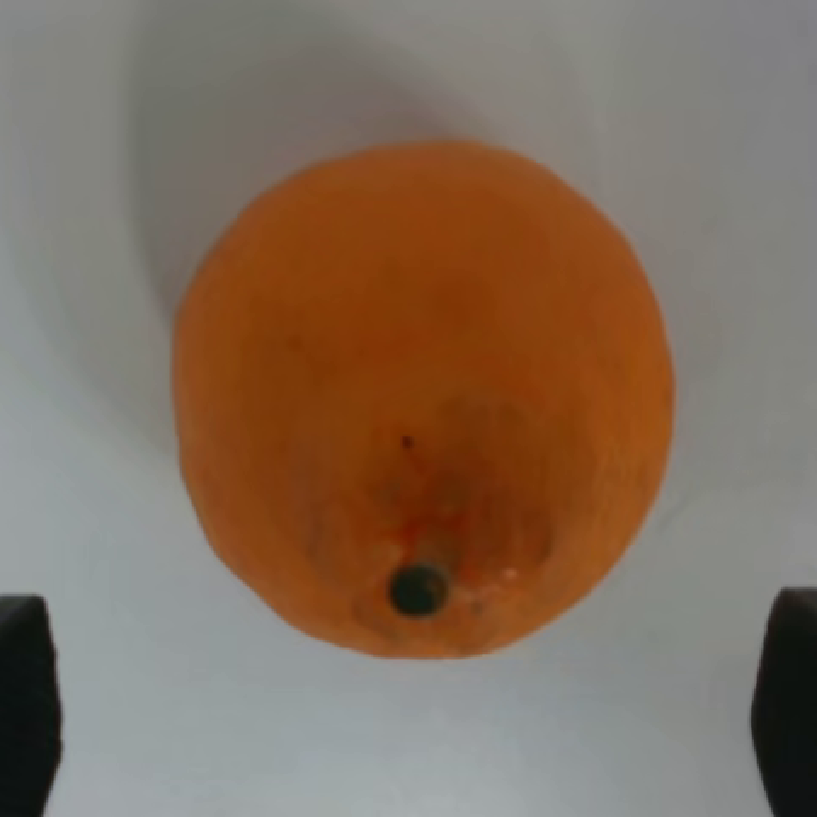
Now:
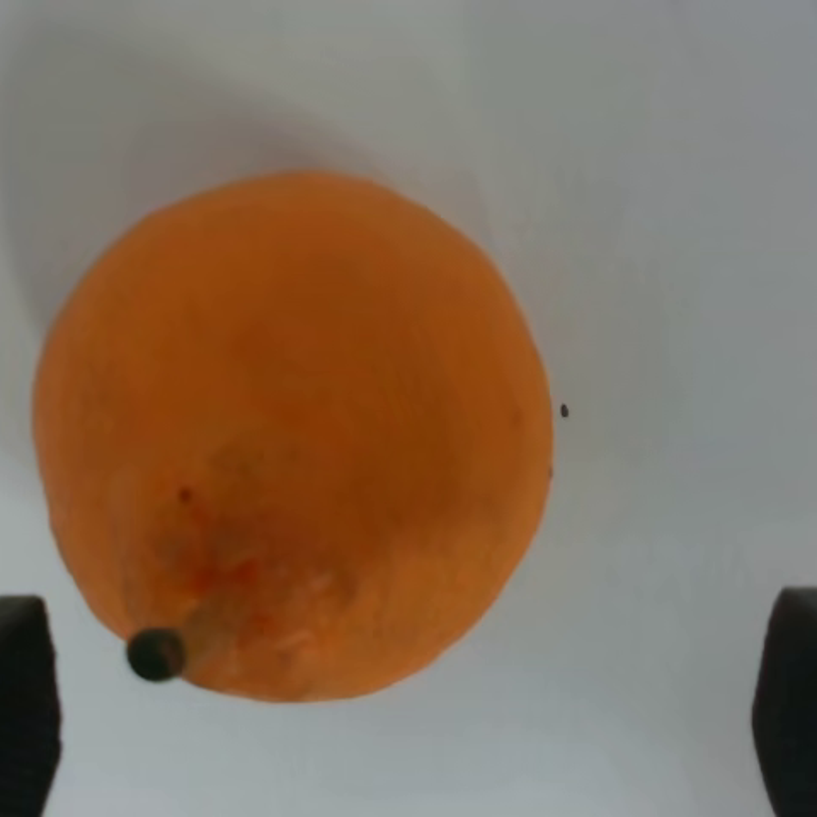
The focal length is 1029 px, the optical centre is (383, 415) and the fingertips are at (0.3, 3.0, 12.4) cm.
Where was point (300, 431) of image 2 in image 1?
[513, 387]
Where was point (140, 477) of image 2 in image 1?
[346, 421]
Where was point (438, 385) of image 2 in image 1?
[615, 356]
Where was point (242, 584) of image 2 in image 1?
[453, 533]
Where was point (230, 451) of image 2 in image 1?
[455, 401]
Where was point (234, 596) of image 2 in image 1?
[450, 543]
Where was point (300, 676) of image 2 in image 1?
[480, 629]
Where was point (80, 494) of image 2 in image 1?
[256, 436]
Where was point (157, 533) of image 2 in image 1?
[374, 477]
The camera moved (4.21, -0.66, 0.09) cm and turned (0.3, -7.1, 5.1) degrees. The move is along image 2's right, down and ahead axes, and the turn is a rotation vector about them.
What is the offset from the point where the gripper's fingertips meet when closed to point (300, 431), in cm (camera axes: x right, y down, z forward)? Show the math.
Same point in image 1: (513, 387)
Lens distortion: small
Without the rotation = (513, 387) rotated by (-0.3, 7.1, -5.1) degrees = (642, 374)
Shift in x = 642 - 300 = 342 px
Pixels from centre = 642 - 383 = 259 px
Depth = (focal length * move right - pixels from centre * move ahead) / shift = (1029 * 4.21 - 259 * 0.09) / 342 = (4332.09 - 23.31) / 342 = 4308.78 / 342 = 12.6 cm
Right of the camera = (x - centre x) * depth / focal length = (300 - 383) * 12.6 / 1029 = -1.0 cm
Down from the camera = (y - centre y) * depth / focal length = (431 - 415) * 12.6 / 1029 = 0.2 cm
Offset = (right, down, depth) - fingertips = (-1.0, 0.2, 12.6) - (0.3, 3.0, 12.4) = (-1.3, -2.8, 0.2) cm
Between the fingers? no
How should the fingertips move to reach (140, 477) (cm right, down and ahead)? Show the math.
Same point in image 1: (346, 421)
Lens distortion: small
Without the rotation = (346, 421) rotated by (-0.3, 7.1, -5.1) degrees = (475, 424)
Shift in x = 475 - 140 = 335 px
Pixels from centre = 475 - 383 = 92 px
Depth = (focal length * move right - pixels from centre * move ahead) / shift = (1029 * 4.21 - 92 * 0.09) / 335 = (4332.09 - 8.28) / 335 = 4323.81 / 335 = 12.9 cm
Right of the camera = (x - centre x) * depth / focal length = (140 - 383) * 12.9 / 1029 = -3.0 cm
Down from the camera = (y - centre y) * depth / focal length = (477 - 415) * 12.9 / 1029 = 0.8 cm
Offset = (right, down, depth) - fingertips = (-3.0, 0.8, 12.9) - (0.3, 3.0, 12.4) = (-3.3, -2.2, 0.5) cm
Between the fingers? no
